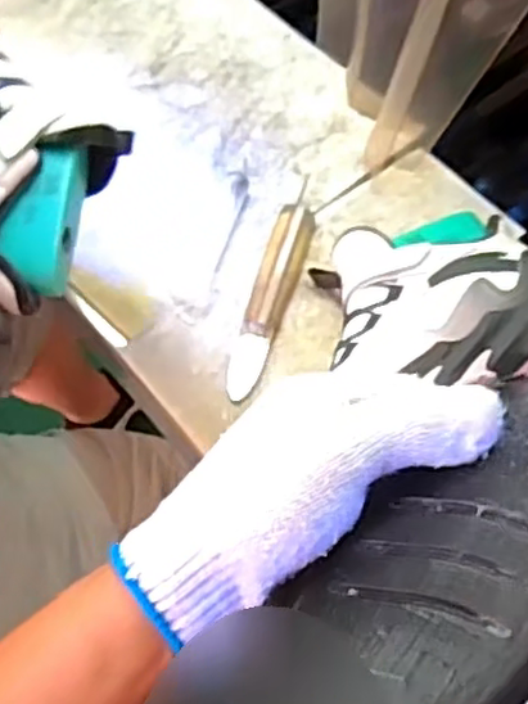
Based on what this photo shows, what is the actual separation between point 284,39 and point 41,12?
0.739 feet

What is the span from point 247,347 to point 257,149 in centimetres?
18.9

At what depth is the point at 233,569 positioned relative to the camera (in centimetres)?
29.6

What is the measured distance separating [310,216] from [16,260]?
0.246 m

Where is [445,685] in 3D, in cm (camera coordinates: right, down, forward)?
(6.0, 11.0, 27.0)

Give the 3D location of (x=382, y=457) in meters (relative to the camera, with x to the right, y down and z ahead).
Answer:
(0.042, 0.039, 0.302)

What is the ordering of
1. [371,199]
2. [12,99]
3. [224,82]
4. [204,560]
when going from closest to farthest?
[204,560]
[12,99]
[371,199]
[224,82]

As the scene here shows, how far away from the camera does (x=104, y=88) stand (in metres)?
0.734

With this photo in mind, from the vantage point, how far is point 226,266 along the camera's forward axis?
0.631 meters

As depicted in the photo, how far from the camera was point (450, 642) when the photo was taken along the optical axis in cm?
28.1

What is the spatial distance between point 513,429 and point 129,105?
519 millimetres

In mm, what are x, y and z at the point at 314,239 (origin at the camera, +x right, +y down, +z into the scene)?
(37, -83, 645)

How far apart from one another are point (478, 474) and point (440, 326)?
0.201 m

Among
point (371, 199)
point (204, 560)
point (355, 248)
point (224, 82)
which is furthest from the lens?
point (224, 82)

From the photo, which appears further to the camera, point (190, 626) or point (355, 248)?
point (355, 248)

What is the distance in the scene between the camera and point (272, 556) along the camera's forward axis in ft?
0.963

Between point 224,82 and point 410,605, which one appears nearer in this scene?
point 410,605

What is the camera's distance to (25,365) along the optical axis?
996 millimetres

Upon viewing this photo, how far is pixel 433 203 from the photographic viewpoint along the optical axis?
66.0 cm

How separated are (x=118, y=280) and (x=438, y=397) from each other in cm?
36.7

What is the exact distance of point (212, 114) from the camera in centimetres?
71.9

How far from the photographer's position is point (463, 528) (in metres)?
0.306

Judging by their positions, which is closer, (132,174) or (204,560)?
(204,560)
